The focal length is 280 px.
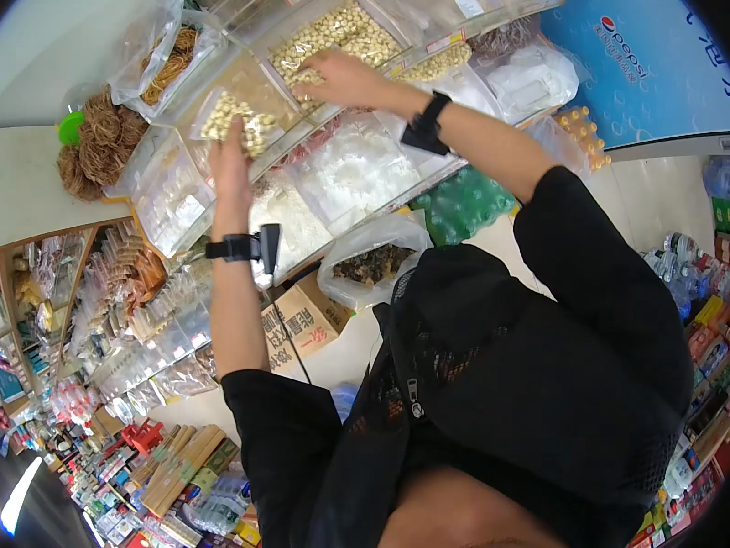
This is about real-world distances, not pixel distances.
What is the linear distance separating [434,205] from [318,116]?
0.480 m

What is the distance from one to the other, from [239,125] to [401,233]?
0.474m

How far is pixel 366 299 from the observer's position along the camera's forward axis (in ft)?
2.555

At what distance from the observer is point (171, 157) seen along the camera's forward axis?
0.461 m

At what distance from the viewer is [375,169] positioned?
0.701 m

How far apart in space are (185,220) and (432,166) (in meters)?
0.605

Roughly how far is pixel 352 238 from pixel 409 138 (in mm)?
419

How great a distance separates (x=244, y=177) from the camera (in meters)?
0.340

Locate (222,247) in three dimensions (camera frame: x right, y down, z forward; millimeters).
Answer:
(-184, -34, 328)

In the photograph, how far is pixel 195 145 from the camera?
0.445 m

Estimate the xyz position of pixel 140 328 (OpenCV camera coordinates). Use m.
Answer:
(-0.863, 0.217, 0.813)

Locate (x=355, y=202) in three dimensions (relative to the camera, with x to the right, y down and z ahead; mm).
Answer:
(-26, -187, 726)

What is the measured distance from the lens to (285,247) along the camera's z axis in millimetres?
770

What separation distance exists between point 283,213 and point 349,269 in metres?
0.262

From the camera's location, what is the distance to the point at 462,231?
2.784 ft

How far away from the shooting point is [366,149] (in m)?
0.717

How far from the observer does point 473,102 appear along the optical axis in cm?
63.5

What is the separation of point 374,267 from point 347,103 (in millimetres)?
532
